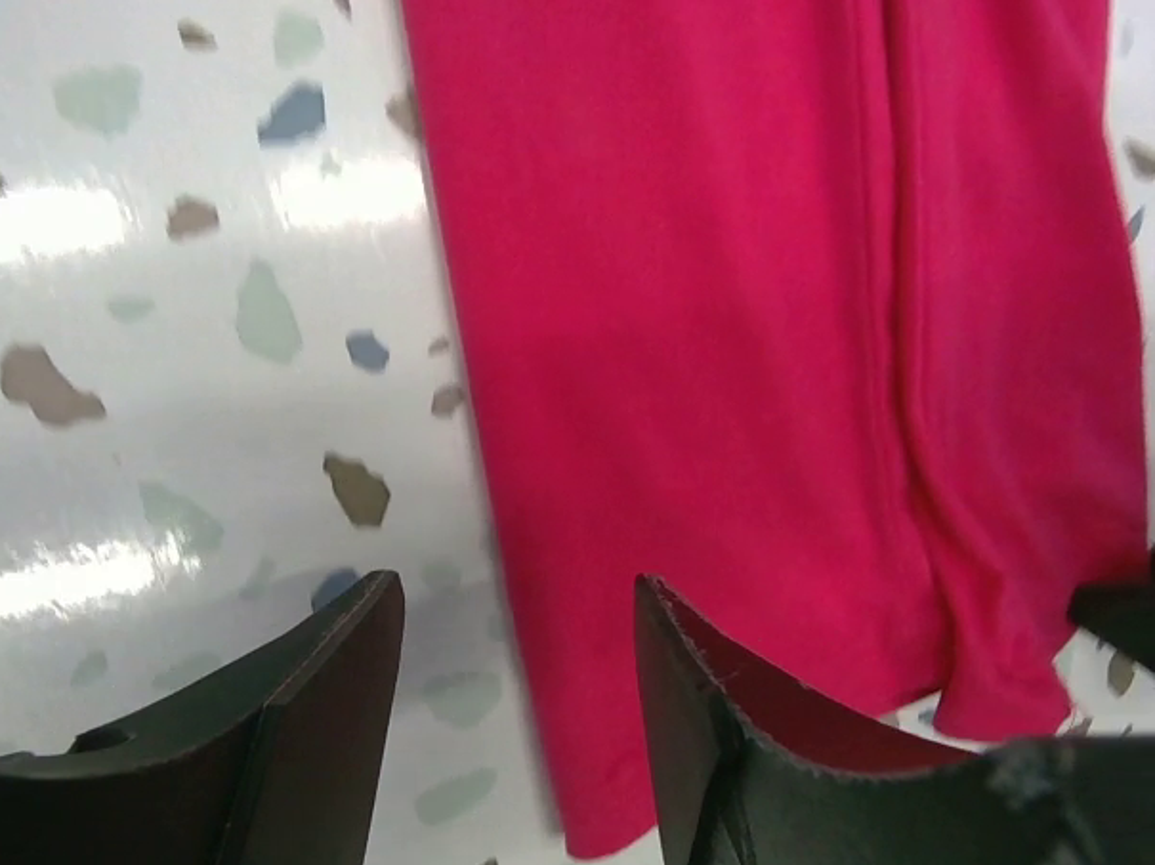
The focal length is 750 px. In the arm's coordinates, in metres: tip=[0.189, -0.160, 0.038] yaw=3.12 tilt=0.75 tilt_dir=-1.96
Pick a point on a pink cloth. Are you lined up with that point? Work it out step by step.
Pink cloth: pixel (793, 281)
Going straight down, the gripper lands at: (478, 547)
Error right in the image ~ 0.082 m
Error up in the image ~ 0.065 m
Image right, in the arm's axes = (cos(yaw), sin(yaw)) = (cos(3.12), sin(3.12)) = (-1.000, 0.022)
Image up, in the arm's axes = (-sin(yaw), cos(yaw)) = (-0.022, -1.000)
Move = error right * image right + error up * image up = 0.082 * (-1.000, 0.022) + 0.065 * (-0.022, -1.000) = (-0.083, -0.063) m
Target = tip + move = (0.189, -0.160) + (-0.083, -0.063) = (0.106, -0.223) m
Length of the move = sqrt((-0.083)**2 + (-0.063)**2) = 0.104 m
Lined up (within 0.02 m)? 0.104 >= 0.02, so no
